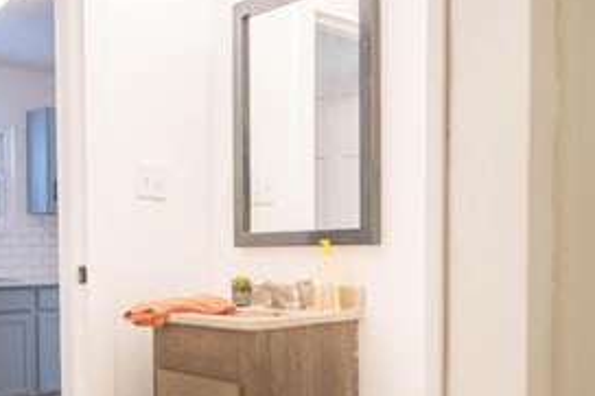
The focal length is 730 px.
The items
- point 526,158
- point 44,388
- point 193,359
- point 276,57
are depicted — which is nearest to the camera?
point 526,158

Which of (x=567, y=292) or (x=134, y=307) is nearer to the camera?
(x=567, y=292)

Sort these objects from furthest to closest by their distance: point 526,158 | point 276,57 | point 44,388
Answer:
point 44,388
point 276,57
point 526,158

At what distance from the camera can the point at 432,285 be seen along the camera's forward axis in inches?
28.4

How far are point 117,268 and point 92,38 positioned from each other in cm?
72

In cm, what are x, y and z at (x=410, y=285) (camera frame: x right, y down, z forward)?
(32, 25, 203)

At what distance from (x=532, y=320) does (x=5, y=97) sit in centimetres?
554

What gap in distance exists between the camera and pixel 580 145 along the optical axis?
0.68m

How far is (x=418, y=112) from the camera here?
2034 millimetres

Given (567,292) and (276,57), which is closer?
(567,292)

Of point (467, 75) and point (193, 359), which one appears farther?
point (193, 359)

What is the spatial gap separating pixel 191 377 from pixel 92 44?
1080 mm

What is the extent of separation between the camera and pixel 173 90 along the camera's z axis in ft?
8.47

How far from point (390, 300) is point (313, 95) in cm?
71

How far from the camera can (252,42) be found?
2.54m

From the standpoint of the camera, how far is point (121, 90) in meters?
2.43

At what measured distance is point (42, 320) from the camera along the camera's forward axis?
193 inches

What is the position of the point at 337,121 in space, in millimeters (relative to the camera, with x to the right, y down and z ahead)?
(127, -228, 2266)

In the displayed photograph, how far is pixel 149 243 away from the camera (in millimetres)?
2468

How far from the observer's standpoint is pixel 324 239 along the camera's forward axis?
2.23 m

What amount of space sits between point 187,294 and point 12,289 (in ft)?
8.52

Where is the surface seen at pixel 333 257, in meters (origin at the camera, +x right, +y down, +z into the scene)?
(0.11, 0.19, 2.25)

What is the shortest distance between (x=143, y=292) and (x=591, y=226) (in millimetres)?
1938
